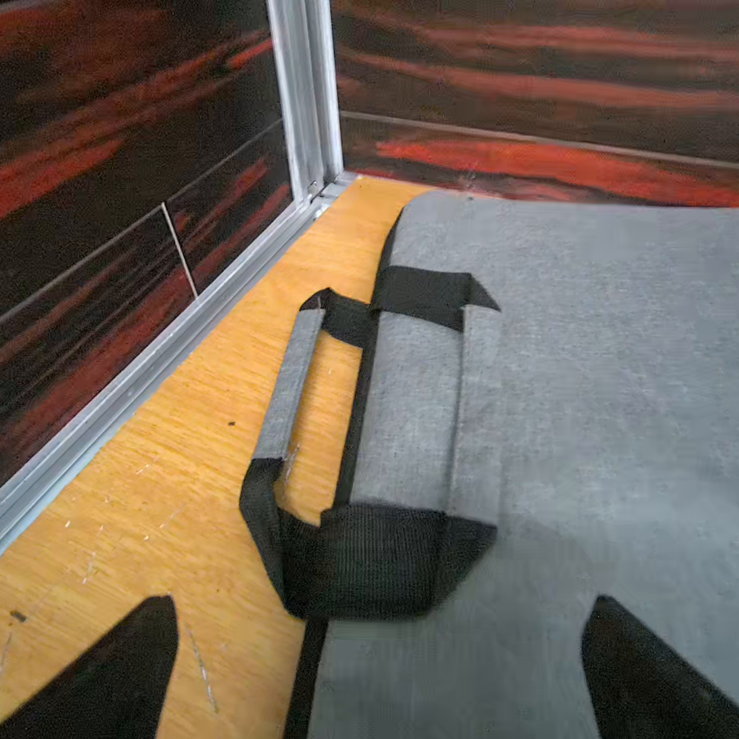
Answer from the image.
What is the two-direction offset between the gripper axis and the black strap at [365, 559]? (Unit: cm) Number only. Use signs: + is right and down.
[0.1, 2.9]

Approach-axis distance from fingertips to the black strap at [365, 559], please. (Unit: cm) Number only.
3.9

